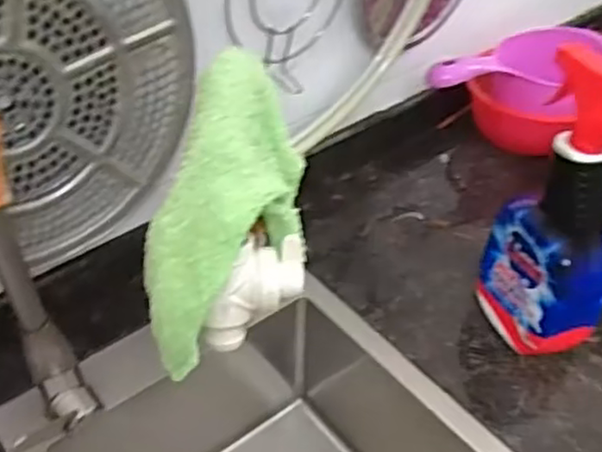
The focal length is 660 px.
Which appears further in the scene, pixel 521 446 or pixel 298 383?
pixel 298 383

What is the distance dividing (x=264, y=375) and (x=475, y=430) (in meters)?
0.308

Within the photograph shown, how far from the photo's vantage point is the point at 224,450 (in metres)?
0.782

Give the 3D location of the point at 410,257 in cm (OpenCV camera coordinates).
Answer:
(12.2, 3.9, 76.7)

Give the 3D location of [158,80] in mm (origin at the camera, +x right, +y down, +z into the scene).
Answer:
(-135, -133, 627)

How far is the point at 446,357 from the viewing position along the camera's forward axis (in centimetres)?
66.1

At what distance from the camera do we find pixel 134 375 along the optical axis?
67.4 centimetres

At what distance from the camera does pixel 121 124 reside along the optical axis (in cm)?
62.5

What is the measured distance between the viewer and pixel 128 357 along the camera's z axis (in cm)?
66.8

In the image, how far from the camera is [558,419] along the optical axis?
60.8 centimetres

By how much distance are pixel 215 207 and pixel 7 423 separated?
0.338 meters

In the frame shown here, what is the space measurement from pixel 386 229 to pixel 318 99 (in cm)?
17.3

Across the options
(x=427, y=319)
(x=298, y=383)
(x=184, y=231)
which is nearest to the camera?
(x=184, y=231)

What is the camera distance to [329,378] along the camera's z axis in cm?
82.3

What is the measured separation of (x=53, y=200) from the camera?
0.625m

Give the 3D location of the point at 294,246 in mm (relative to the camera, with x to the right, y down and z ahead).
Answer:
(-6, 16, 466)

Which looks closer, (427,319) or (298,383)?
(427,319)

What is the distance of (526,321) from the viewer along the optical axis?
2.101 feet

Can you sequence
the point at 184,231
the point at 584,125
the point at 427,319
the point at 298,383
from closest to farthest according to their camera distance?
the point at 184,231 < the point at 584,125 < the point at 427,319 < the point at 298,383

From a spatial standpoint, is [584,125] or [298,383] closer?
[584,125]

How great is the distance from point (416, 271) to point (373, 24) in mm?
293

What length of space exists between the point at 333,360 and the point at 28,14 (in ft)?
1.686

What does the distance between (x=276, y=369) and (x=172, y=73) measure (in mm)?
391
